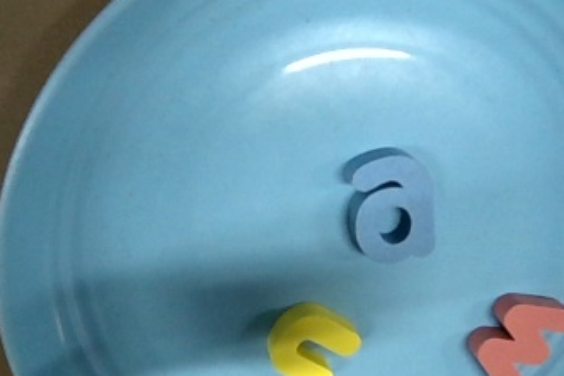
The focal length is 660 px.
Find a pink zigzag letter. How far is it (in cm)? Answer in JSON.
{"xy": [510, 346], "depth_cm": 21.1}
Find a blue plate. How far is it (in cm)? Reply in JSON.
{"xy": [438, 26], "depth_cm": 17.8}
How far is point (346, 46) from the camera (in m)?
0.18
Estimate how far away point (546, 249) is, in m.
0.21
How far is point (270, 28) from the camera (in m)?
0.17
